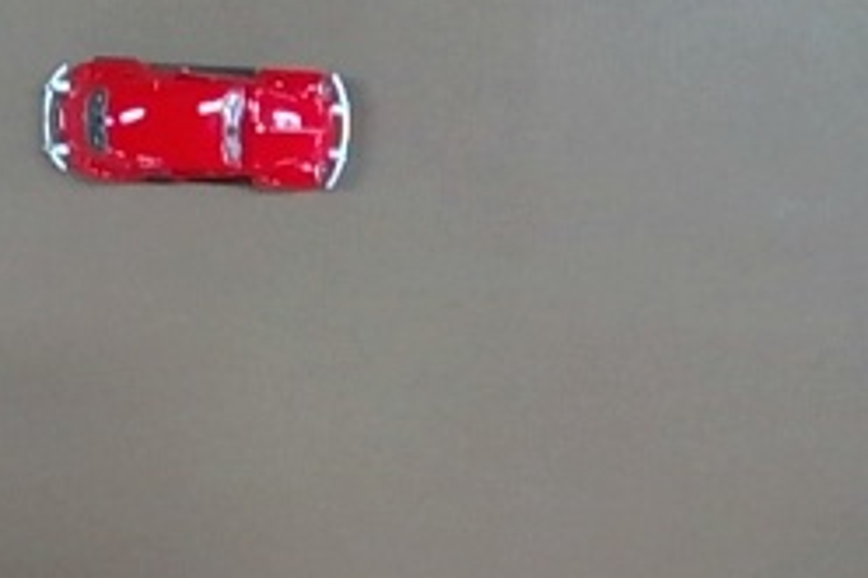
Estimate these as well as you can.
I'd like to know the width of the car at [124, 120]. Measure in inches. Reply in plain English.
Answer: I'd estimate 1.7 inches.
how long is the car at [124, 120] actually, not in the image
Measure in inches. Reply in plain English.
Answer: Roughly 4.6 inches.
How far back from the lens is the car at [124, 120], in inches? Reply in plain English.
Answer: I'd say 20.0 inches.
